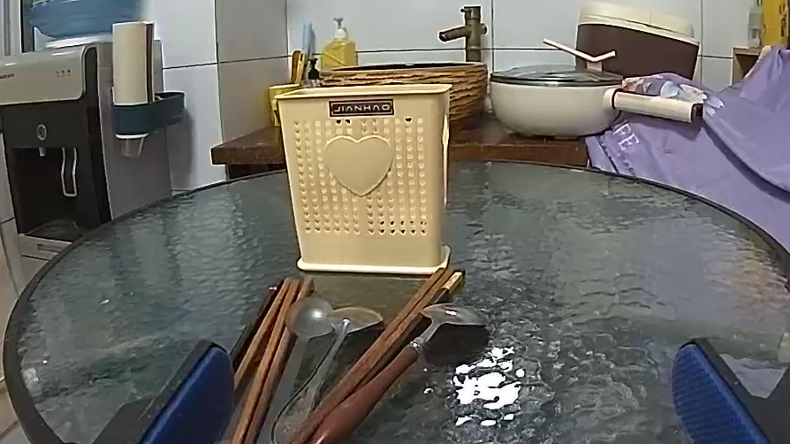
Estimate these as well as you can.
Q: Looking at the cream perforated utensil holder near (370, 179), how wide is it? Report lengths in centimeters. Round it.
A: about 13cm
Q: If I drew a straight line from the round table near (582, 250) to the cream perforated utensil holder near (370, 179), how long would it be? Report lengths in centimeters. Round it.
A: about 22cm
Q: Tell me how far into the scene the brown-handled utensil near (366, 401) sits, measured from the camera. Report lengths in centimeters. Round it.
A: about 28cm
